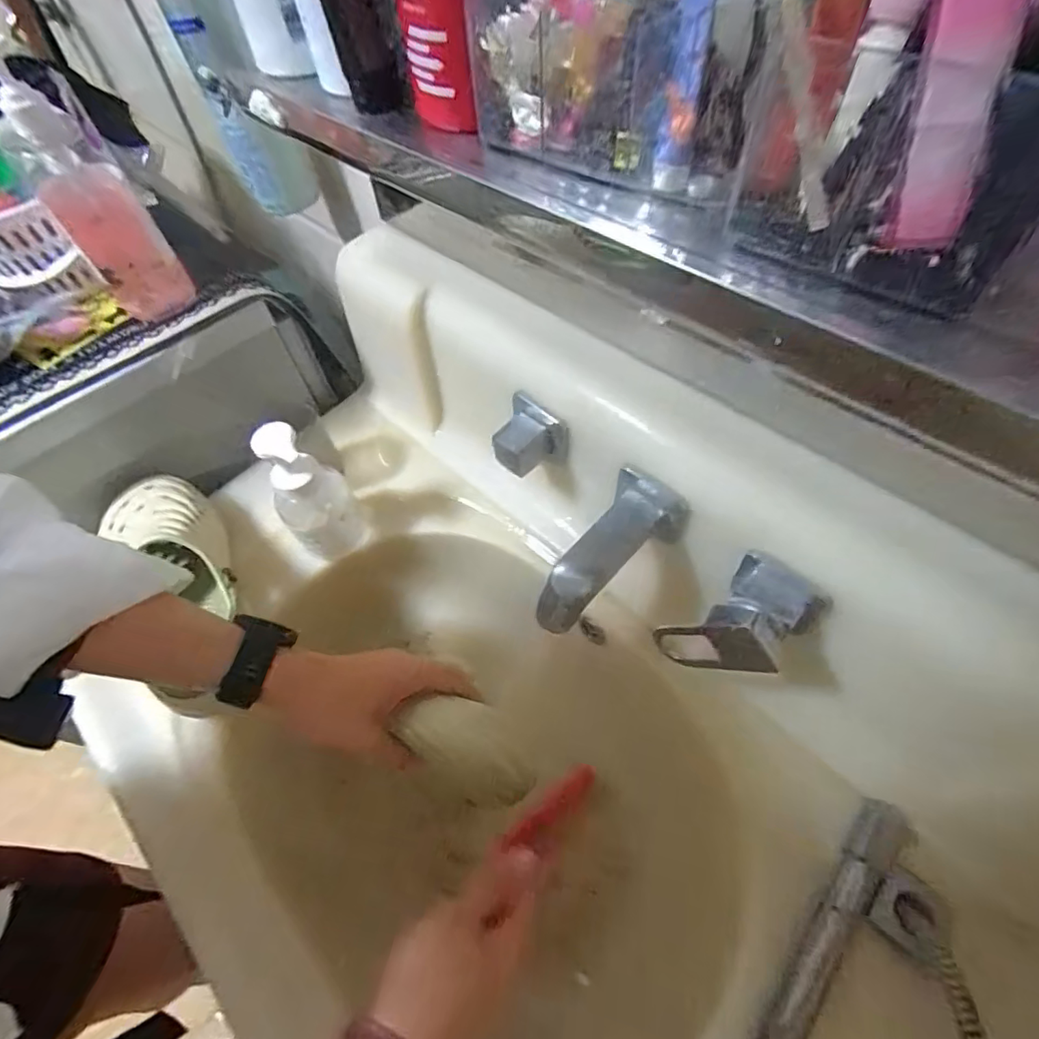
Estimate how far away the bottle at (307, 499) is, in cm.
50.9
